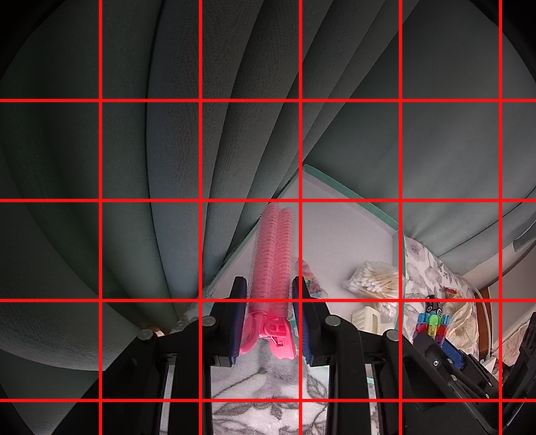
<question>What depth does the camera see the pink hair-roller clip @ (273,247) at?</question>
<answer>roughly 131mm</answer>
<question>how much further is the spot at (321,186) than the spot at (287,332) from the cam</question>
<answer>roughly 270mm</answer>
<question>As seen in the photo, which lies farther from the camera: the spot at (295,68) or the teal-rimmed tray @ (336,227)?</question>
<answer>the teal-rimmed tray @ (336,227)</answer>
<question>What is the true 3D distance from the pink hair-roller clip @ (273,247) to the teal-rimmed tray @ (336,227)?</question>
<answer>roughly 221mm</answer>
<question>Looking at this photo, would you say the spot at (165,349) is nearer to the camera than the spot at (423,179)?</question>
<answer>yes</answer>
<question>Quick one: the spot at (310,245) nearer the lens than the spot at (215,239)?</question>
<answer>no</answer>
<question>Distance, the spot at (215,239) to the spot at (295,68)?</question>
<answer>roughly 151mm</answer>
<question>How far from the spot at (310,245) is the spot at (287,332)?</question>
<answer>roughly 191mm</answer>
